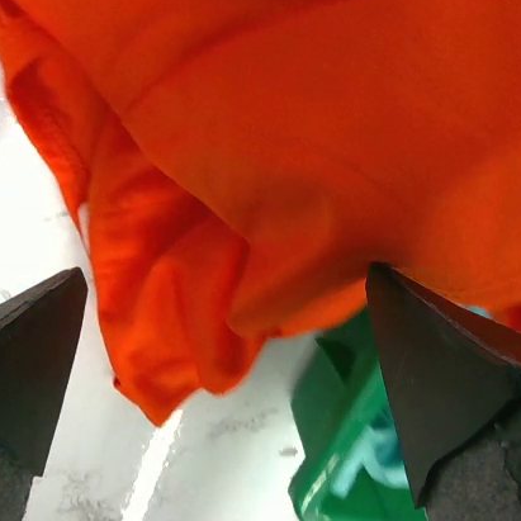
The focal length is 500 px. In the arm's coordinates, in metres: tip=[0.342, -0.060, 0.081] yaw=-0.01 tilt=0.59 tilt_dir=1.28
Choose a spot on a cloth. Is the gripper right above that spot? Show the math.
Cloth: at (282, 102)
Spot straight below the gripper: (202, 230)
Error right in the picture ≈ 0.016 m
Error up in the picture ≈ 0.052 m
Picture right, in the arm's axes = (cos(yaw), sin(yaw)) = (cos(-0.01), sin(-0.01)) = (1.000, -0.010)
Picture up, in the arm's axes = (-sin(yaw), cos(yaw)) = (0.010, 1.000)
Move = error right * picture right + error up * picture up = 0.016 * (1.000, -0.010) + 0.052 * (0.010, 1.000) = (0.017, 0.052) m
Target = tip + move = (0.342, -0.060) + (0.017, 0.052) = (0.359, -0.008) m
Distance to move = sqrt(0.017^2 + 0.052^2) = 0.055 m
Lined up (within 0.02 m)? 0.055 >= 0.02, so no
